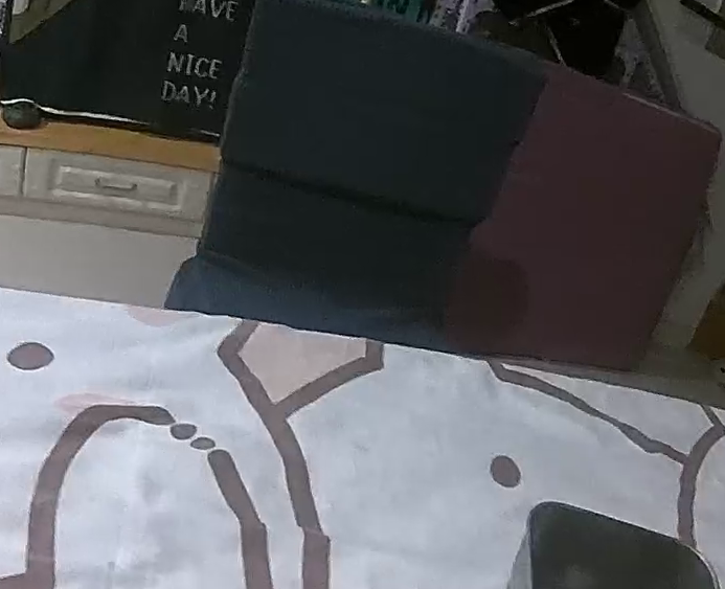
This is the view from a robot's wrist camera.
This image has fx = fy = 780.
The maroon chair at 591,220 or the steel pan at 612,586: which one is farther away from the camera? Answer in a sentence. -> In this photo, of the maroon chair at 591,220 and the steel pan at 612,586, the more distant one is the maroon chair.
The dark blue chair at 361,167 or point 618,199: which one is farther away from the camera? Answer in a sentence. -> In this photo, of the dark blue chair at 361,167 and point 618,199, the more distant one is point 618,199.
Point 22,310 or point 686,432: which one is farther away from the camera? Answer in a sentence. -> In this photo, of point 22,310 and point 686,432, the more distant one is point 686,432.
Point 267,155 or point 712,246: which one is farther away from the camera? Answer in a sentence. -> In this photo, of point 267,155 and point 712,246, the more distant one is point 712,246.
Point 15,57 or point 268,128: which one is farther away from the camera? Answer in a sentence. -> In this photo, of point 15,57 and point 268,128, the more distant one is point 15,57.
how far away is the dark blue chair at 361,167 from the maroon chair at 591,220
(in cm) Answer in a sentence. -> The straight-line distance between the maroon chair at 591,220 and the dark blue chair at 361,167 is 104.1 cm.
How far is it from point 712,246 over to the steel pan at 612,586 (cm)? Answer in a sentence. -> In the real scene, point 712,246 and the steel pan at 612,586 are separated by 222.6 cm, point to point.
